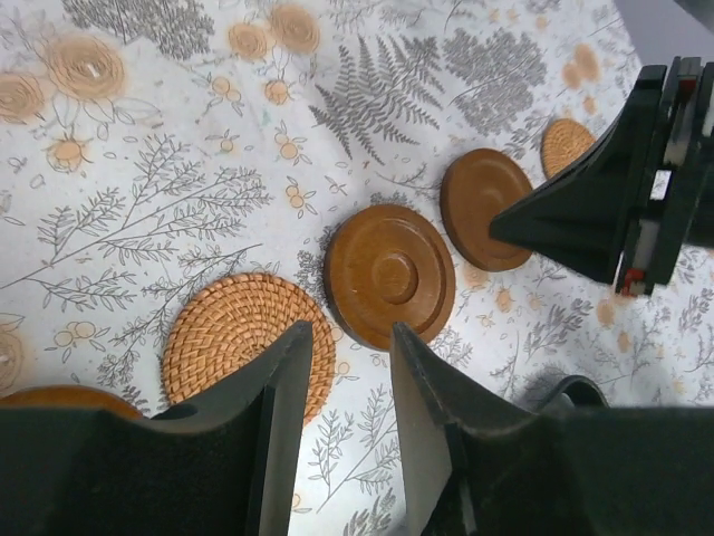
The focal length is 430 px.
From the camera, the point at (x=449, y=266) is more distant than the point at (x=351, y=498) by 5.3 centimeters.
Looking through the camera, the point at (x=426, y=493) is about 7.7 centimeters away.
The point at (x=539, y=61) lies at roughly 45.8 centimeters from the camera.
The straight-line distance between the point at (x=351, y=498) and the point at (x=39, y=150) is 28.2 centimeters.
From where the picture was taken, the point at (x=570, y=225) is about 24.2 centimeters away.
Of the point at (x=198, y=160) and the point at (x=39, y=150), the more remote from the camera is the point at (x=198, y=160).
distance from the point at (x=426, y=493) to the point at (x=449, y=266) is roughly 27.5 centimeters
